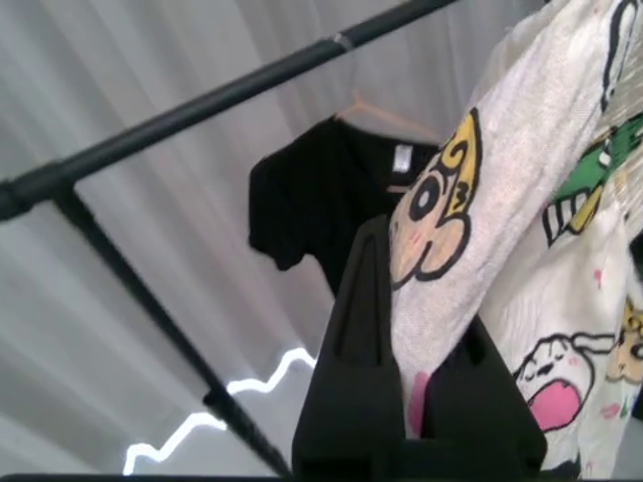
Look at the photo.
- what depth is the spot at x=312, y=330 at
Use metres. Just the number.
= 1.525
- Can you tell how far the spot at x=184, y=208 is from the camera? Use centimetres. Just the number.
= 94.3
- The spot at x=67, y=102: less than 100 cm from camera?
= yes
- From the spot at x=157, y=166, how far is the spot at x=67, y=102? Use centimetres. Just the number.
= 18.2
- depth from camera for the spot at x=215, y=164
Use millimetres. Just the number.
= 923
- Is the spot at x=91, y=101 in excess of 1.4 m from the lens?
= no
